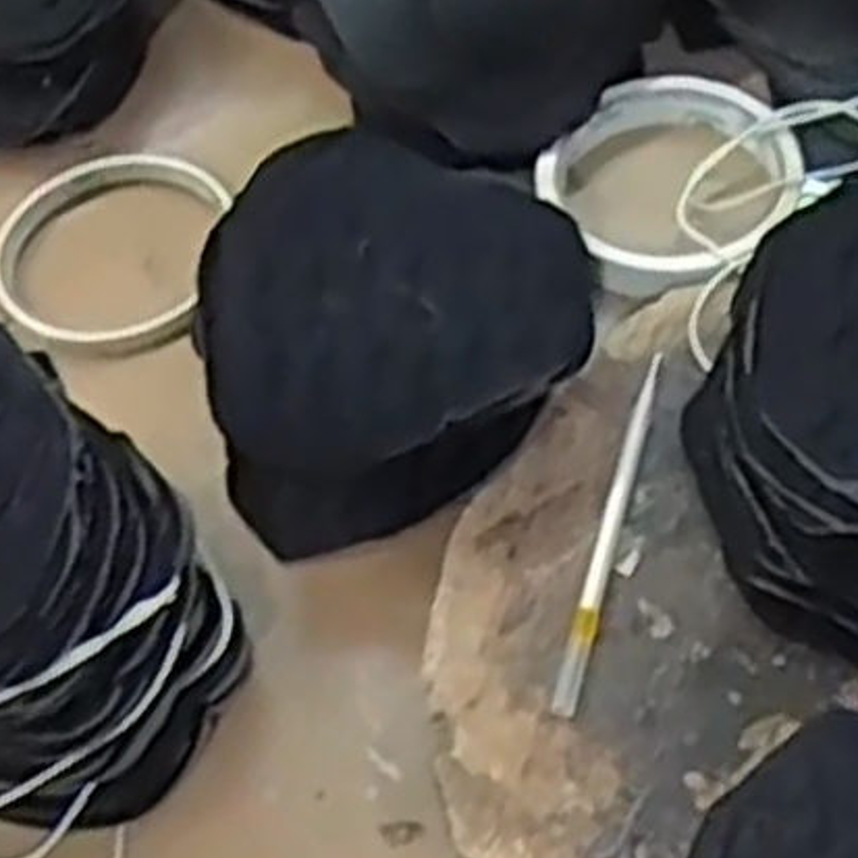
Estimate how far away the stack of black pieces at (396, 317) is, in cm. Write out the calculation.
Edges: (355, 127), (355, 546)
True span parallel to the image plane ≈ 12.5 cm
Span in pixels = 546 - 127 = 419 px
Focal length ≈ 1530 px
Depth = focal length × true span / span in pixels = 1530 × 12.5 / 419 = 45.6 cm
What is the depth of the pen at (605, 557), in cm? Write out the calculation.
Edges: (660, 352), (559, 716)
True span parallel to the image plane ≈ 10.9 cm
Span in pixels = √((660 - 559)² + (716 - 352)²) = 378 px
Depth = focal length × true span / span in pixels = 1530 × 10.9 / 378 = 44.1 cm
